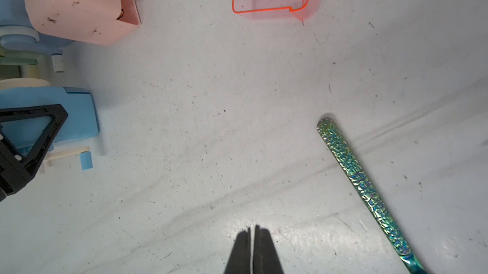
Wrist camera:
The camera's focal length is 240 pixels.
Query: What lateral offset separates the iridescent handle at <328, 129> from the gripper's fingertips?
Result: 6 centimeters right.
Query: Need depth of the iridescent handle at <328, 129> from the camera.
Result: Approx. 18 centimeters.
